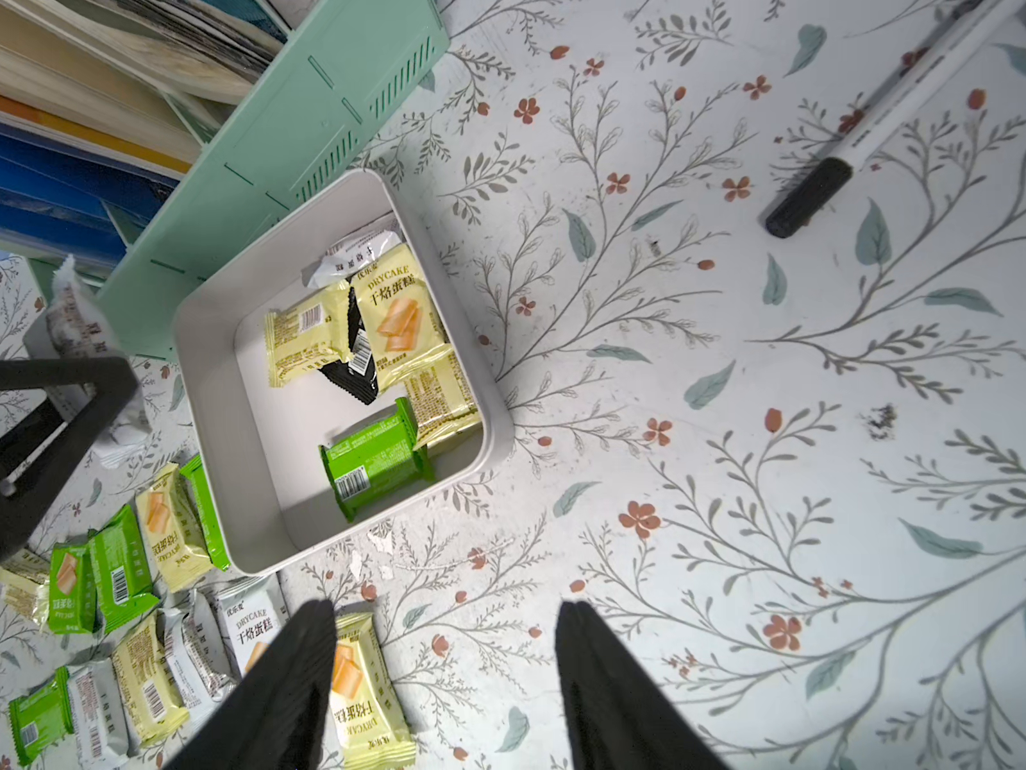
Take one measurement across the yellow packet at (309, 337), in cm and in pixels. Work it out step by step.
Physical span ≈ 4.6 cm
Opposite edges: (297, 303), (321, 366)
Span in pixels = √((321 − 297)² + (366 − 303)²) = 67 px
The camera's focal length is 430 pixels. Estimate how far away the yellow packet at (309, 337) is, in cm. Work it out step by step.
Distance from the camera = focal length × physical span ÷ span in pixels = 430 × 4.6 ÷ 67 = 29.5 cm
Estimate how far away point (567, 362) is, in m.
0.265
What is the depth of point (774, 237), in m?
0.233
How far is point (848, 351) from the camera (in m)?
0.216
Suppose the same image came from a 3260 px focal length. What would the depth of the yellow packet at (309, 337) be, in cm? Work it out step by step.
Distance from the camera = focal length × physical span ÷ span in pixels = 3260 × 4.6 ÷ 67 = 223.8 cm
